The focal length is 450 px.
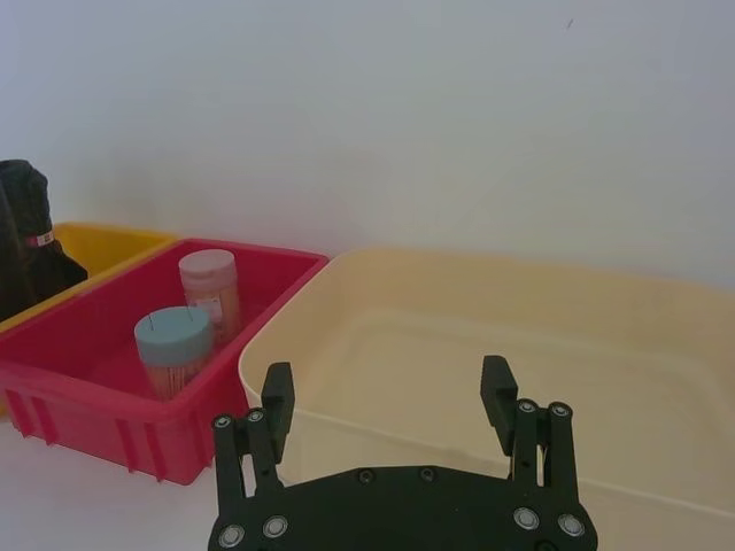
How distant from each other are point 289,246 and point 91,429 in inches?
10.66

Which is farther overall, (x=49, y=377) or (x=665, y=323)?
(x=665, y=323)

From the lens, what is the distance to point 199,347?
0.31 metres

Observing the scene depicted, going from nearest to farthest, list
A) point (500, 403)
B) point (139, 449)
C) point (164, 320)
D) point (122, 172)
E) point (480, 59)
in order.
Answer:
point (500, 403)
point (139, 449)
point (164, 320)
point (480, 59)
point (122, 172)

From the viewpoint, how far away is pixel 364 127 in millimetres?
428

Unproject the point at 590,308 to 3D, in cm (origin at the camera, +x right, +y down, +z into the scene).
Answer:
(20.9, 3.1, 42.4)

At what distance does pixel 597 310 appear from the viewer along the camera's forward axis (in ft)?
1.39

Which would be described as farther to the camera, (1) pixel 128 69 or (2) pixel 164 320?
(1) pixel 128 69

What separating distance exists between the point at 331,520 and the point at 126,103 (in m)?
0.52

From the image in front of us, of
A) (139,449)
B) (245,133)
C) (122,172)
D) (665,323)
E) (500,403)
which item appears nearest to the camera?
(500,403)

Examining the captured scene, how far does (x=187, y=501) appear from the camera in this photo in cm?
28.7

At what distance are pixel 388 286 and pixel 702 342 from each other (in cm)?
29.0

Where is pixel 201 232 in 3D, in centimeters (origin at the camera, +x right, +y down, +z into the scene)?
(-20.0, -5.1, 53.7)

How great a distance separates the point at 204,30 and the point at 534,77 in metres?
0.31

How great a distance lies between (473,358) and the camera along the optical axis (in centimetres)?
42.0

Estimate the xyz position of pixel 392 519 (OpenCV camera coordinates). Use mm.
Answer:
(5, 56, 103)

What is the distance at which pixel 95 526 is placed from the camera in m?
0.27

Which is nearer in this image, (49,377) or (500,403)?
(500,403)

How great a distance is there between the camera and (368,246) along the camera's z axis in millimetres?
485

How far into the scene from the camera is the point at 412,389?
38.4cm

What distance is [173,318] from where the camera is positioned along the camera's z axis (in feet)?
1.05

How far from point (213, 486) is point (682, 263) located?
0.43m

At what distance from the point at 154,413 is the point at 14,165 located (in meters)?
0.32
